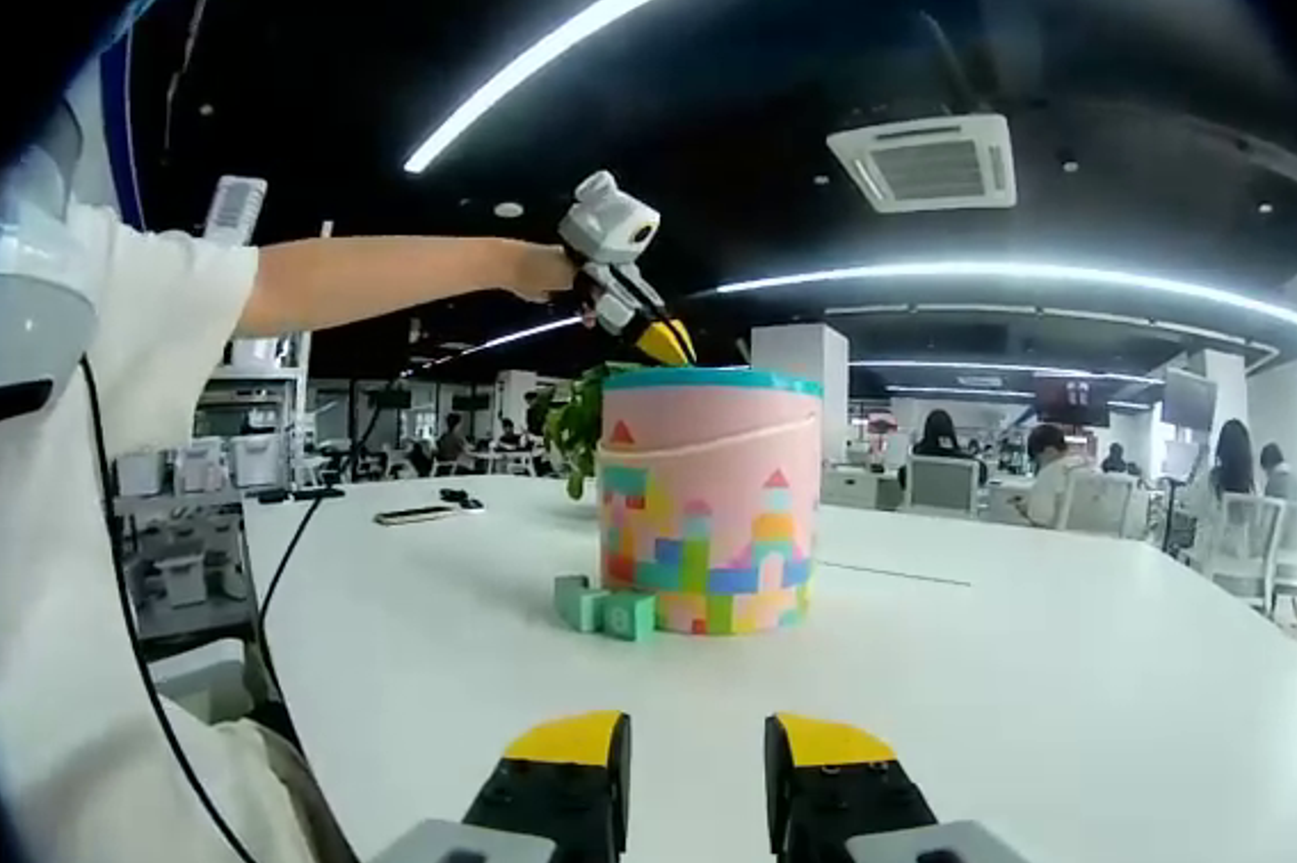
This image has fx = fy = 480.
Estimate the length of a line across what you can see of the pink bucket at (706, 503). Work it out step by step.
Real span ≈ 18.2 cm
Edge pixels: (599, 501), (818, 501)
Span in the image = 818 − 599 = 219 px
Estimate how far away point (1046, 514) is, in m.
1.927
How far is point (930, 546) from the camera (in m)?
0.700
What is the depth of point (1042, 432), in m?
2.074
